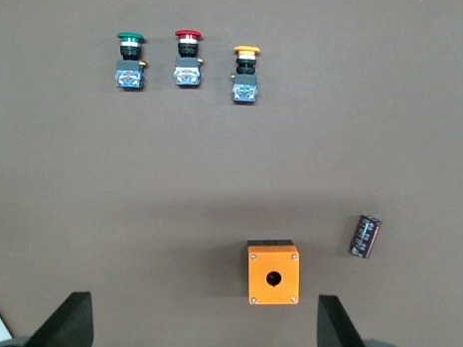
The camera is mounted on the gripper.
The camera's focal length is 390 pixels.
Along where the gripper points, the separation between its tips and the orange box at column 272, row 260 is 37.5 cm.
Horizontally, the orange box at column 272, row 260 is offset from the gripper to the right.
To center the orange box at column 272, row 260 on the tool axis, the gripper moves 7.0 cm to the right and 12.1 cm down.
